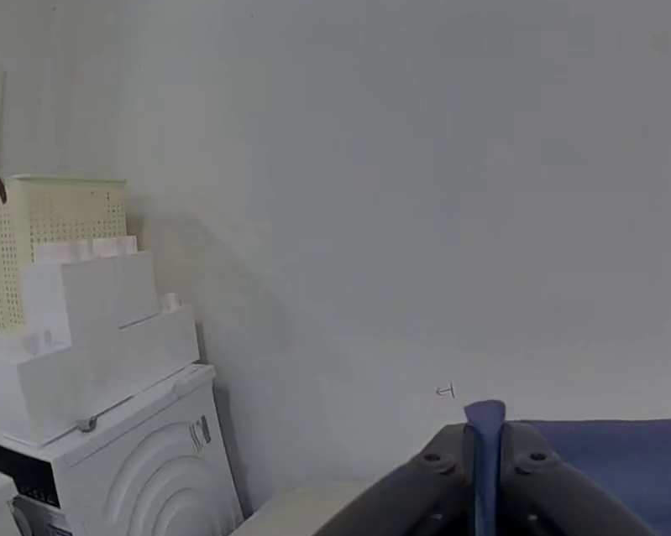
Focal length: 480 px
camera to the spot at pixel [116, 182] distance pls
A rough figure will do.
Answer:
1.2 m
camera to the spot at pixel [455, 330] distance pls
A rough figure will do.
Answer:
1.1 m
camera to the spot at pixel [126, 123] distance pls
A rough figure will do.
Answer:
1.4 m
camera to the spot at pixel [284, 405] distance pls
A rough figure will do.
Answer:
1.3 m
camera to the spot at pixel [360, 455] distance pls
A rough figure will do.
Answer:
1.3 m
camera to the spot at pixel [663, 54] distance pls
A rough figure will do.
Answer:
0.9 m
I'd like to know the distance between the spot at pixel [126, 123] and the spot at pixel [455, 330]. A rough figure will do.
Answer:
1.2 m
